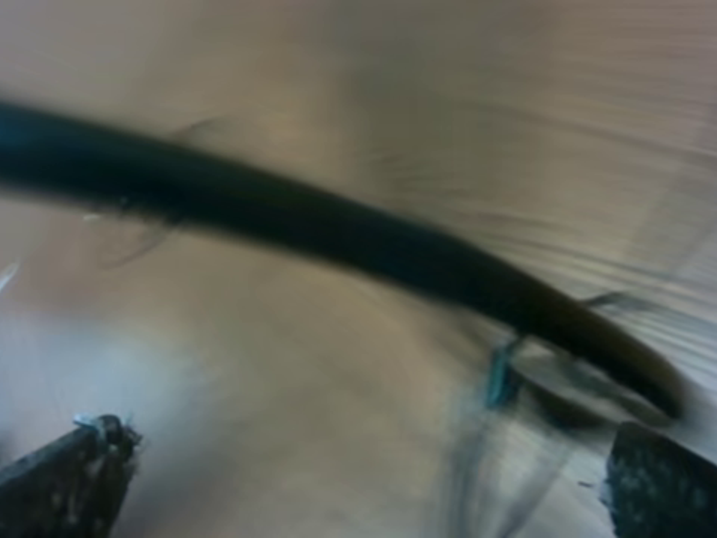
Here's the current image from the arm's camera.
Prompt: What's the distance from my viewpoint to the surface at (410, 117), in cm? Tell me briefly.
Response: Relative to the camera, the surface at (410, 117) sits at a depth of 50.0 cm.

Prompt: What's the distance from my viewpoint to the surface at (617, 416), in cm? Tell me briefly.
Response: Relative to the camera, the surface at (617, 416) sits at a depth of 30.5 cm.

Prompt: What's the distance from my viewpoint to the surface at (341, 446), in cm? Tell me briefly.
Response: Relative to the camera, the surface at (341, 446) sits at a depth of 39.3 cm.

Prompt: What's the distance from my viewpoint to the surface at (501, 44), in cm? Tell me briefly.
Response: Relative to the camera, the surface at (501, 44) sits at a depth of 48.0 cm.

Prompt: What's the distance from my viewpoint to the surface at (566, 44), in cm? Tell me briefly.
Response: Relative to the camera, the surface at (566, 44) sits at a depth of 44.0 cm.

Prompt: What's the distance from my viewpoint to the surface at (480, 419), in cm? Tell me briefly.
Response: Relative to the camera, the surface at (480, 419) sits at a depth of 34.8 cm.

